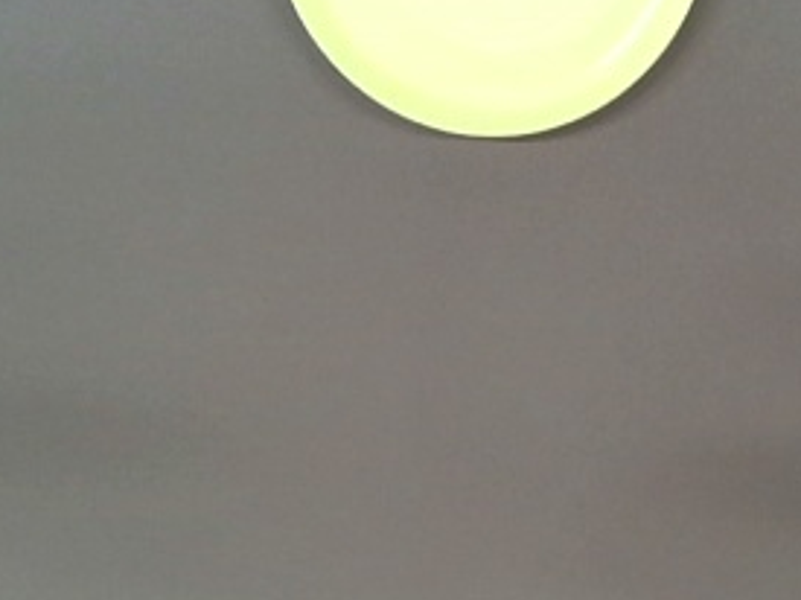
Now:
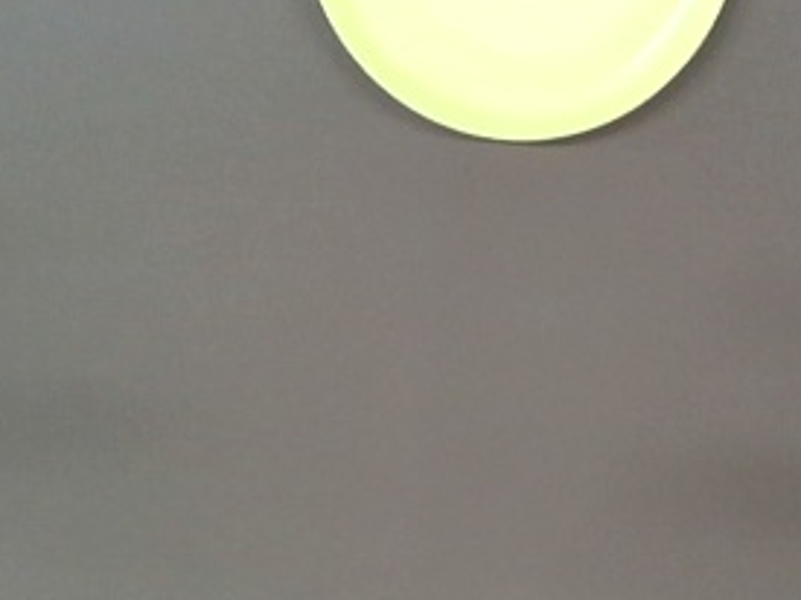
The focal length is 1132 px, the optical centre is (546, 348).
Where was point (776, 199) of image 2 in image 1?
[755, 190]
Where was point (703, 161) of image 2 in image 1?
[681, 153]
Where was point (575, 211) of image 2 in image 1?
[554, 206]
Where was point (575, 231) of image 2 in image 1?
[554, 226]
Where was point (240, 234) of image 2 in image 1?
[220, 237]
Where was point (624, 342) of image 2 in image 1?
[607, 336]
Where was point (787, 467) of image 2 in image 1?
[774, 458]
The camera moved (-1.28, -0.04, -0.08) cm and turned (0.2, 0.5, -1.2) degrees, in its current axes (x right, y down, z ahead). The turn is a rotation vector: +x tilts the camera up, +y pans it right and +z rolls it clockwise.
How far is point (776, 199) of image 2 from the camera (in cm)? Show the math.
Same point in image 1: (755, 190)
Lens distortion: small
With the camera's turn undone = (755, 190) rotated by (-0.2, -0.5, 1.2) degrees = (748, 199)
Parallax in x = 748 − 776 = -28 px
Pixels from centre = 748 − 546 = 202 px
Depth = (focal length × move right − pixels from centre × move ahead) ÷ parallax = (1132 × (-1.28) − 202 × (-0.08)) ÷ (-28) = (-1448.96 − (-16.16)) ÷ (-28) = -1432.8 ÷ (-28) = 51.2 cm
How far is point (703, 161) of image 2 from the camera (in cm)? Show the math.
Same point in image 1: (681, 153)
Lens distortion: small
With the camera's turn undone = (681, 153) rotated by (-0.2, -0.5, 1.2) degrees = (675, 160)
Parallax in x = 675 − 703 = -28 px
Pixels from centre = 675 − 546 = 129 px
Depth = (focal length × move right − pixels from centre × move ahead) ÷ parallax = (1132 × (-1.28) − 129 × (-0.08)) ÷ (-28) = (-1448.96 − (-10.32)) ÷ (-28) = -1438.64 ÷ (-28) = 51.4 cm
